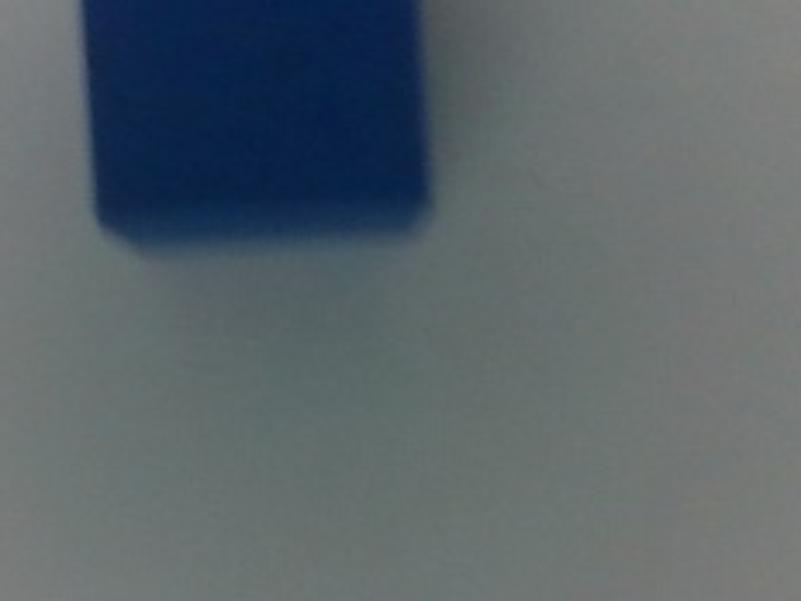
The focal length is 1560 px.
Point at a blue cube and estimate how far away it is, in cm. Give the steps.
Position in the image: (253, 46)
Edge pixels: (84, 63), (418, 41)
Apparent size = √((418 − 84)² + (63 − 41)²) = 335 px
True size ≈ 4.9 cm
Distance from the camera = focal length × true size / apparent size = 1560 × 4.9 / 335 = 22.8 cm
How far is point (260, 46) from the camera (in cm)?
22.7
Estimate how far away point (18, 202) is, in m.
0.279
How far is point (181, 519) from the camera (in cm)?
28.1
